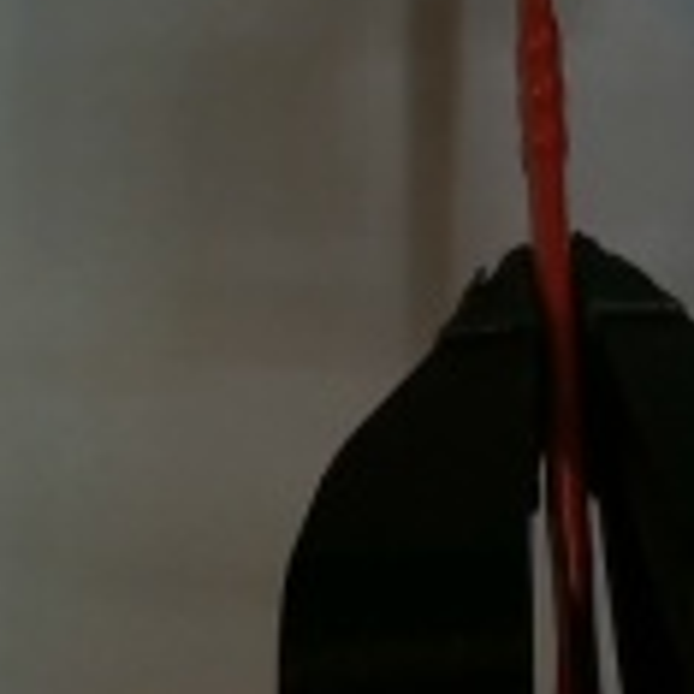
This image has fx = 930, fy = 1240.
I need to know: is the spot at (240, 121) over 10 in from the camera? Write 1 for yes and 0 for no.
0
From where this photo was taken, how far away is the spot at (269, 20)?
21 cm
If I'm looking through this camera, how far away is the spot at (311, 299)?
21 cm
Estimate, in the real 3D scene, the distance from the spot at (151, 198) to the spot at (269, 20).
4 cm
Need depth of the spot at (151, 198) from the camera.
22 cm
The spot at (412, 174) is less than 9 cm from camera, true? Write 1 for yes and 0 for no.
0
